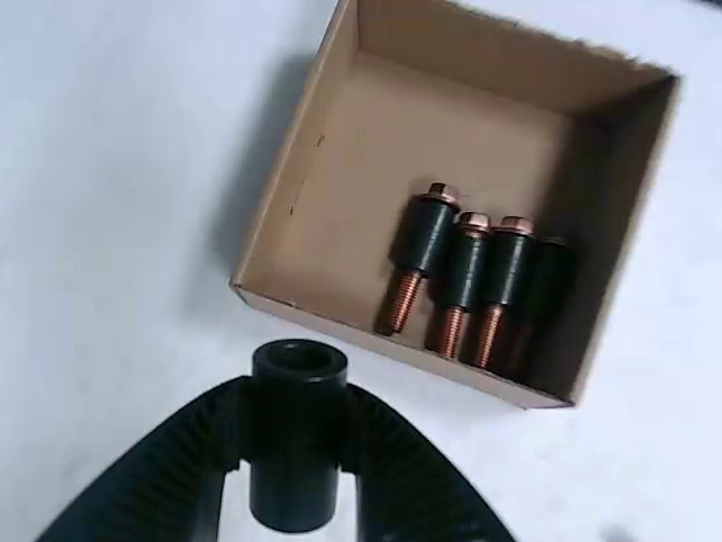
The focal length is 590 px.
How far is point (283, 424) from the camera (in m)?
0.12
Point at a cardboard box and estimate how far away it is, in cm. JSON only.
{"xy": [410, 118], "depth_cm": 30.5}
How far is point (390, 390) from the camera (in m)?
0.29
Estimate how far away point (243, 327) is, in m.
0.30
